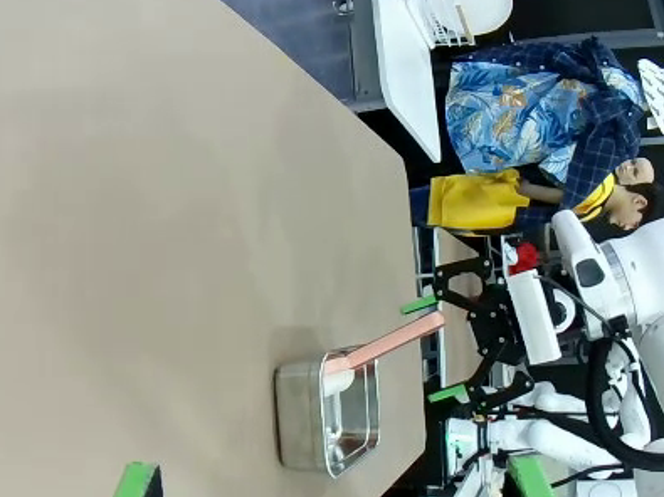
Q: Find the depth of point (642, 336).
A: Roughly 0.531 metres.
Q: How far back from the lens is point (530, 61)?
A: Maybe 1.715 metres.
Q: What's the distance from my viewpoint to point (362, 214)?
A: The depth is 0.918 metres.
